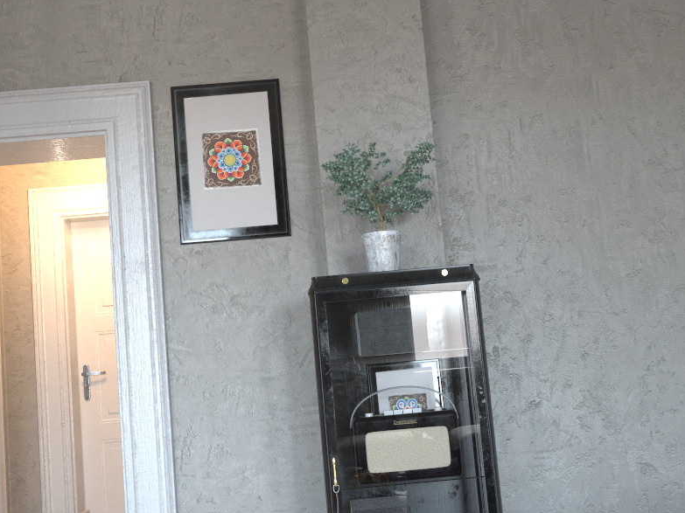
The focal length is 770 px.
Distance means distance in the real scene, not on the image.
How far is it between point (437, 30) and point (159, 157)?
131 centimetres

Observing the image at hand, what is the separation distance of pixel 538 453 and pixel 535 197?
1058mm

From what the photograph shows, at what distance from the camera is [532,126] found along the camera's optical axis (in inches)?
130

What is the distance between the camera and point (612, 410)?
3.18m

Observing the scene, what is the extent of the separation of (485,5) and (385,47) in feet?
1.85

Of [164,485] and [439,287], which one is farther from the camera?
[164,485]

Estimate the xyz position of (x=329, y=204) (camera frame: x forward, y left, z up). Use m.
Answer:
(3.04, 0.05, 0.20)

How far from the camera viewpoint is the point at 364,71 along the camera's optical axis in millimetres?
3106

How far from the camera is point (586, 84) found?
131 inches

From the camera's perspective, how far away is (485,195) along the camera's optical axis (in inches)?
128

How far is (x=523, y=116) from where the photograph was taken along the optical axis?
3307mm

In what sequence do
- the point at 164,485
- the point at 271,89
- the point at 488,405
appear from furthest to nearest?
the point at 271,89 → the point at 164,485 → the point at 488,405

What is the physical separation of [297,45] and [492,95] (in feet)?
2.81

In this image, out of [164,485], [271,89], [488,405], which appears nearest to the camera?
[488,405]

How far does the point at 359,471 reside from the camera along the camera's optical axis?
252 centimetres

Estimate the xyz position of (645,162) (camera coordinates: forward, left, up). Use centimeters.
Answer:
(330, -128, 40)

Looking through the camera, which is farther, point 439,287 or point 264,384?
point 264,384

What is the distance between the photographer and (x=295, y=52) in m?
3.32

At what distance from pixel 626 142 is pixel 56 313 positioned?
140 inches

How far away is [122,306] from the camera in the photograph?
10.4 feet

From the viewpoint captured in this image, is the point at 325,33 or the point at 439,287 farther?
the point at 325,33

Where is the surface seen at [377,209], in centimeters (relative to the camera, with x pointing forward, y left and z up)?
(277, -12, 17)

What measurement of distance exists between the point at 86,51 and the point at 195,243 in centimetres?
95
